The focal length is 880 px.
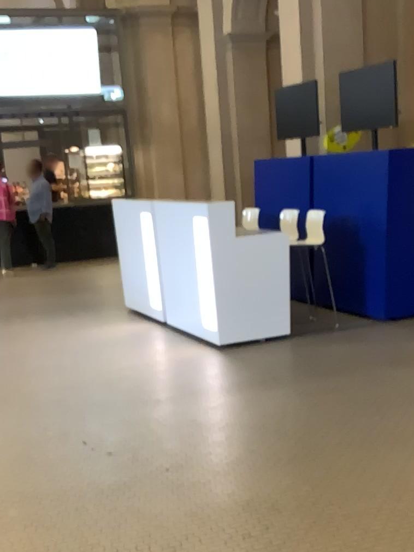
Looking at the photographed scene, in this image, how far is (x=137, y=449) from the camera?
15.0ft

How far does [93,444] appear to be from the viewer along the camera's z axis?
4691 mm

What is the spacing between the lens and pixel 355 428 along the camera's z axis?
464 cm

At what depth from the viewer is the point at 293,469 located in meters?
4.10
